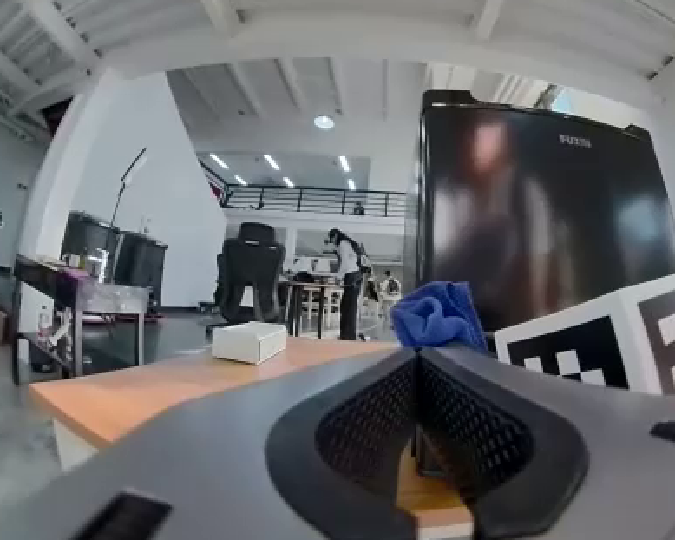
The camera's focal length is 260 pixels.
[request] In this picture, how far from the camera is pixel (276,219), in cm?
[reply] Roughly 625.3 cm from the viewpoint.
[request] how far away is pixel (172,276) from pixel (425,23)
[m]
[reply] Approximately 4.810 m.
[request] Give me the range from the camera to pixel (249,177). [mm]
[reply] Looks like 6352 mm.
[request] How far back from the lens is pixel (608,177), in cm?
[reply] Approximately 21.0 cm.
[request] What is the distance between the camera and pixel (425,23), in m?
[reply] Roughly 1.309 m from the viewpoint.
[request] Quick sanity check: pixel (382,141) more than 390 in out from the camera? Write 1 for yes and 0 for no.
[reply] 0
